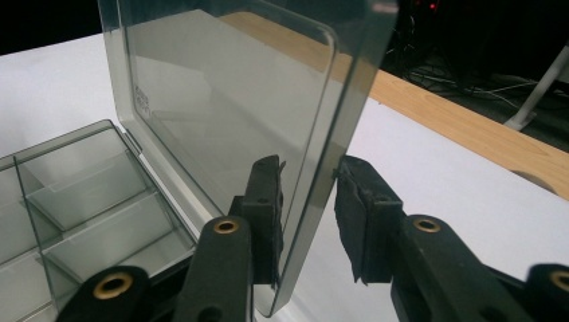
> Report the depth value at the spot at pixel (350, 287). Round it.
Its depth is about 18 centimeters.
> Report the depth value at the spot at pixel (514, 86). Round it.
Its depth is about 156 centimeters.
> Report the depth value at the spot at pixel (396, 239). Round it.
Its depth is about 7 centimeters.
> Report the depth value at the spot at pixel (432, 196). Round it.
Its depth is about 23 centimeters.
